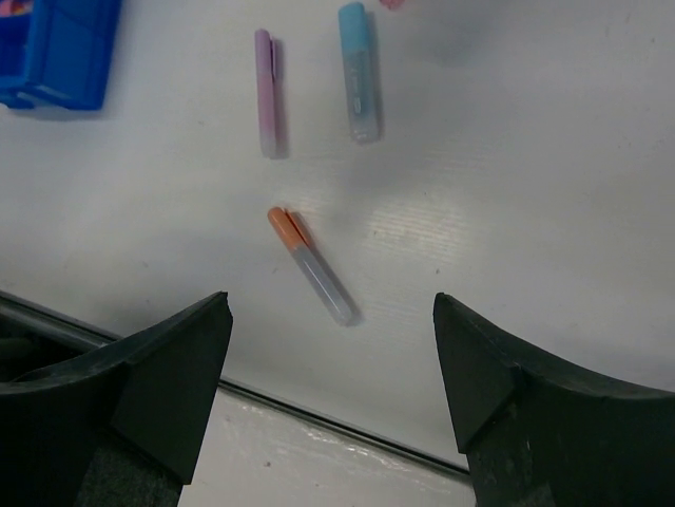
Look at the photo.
1. Before grasping the orange-capped marker @ (287, 224), does the gripper need to go left? True or false?
true
2. Before grasping the purple marker @ (266, 47), does the gripper need to go left? True or false?
true
3. Moving forward 20 cm along where it's aimed, does the hand stay short of the purple marker @ (266, 47)? True or false?
true
